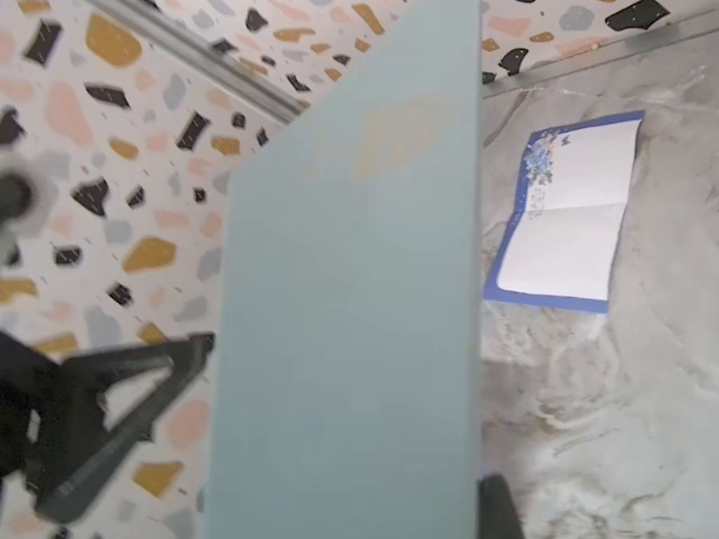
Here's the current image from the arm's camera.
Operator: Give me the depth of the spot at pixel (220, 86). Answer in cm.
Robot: The depth is 82.9 centimetres.
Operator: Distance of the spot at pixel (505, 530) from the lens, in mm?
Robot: It's about 83 millimetres away.
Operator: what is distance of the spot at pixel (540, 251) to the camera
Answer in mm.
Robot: 476 millimetres or so.
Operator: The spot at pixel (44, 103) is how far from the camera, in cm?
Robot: Looks like 72.8 centimetres.
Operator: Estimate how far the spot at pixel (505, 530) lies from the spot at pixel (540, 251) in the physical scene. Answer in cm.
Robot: I get 41.9 centimetres.
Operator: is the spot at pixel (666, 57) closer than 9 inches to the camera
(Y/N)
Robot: N
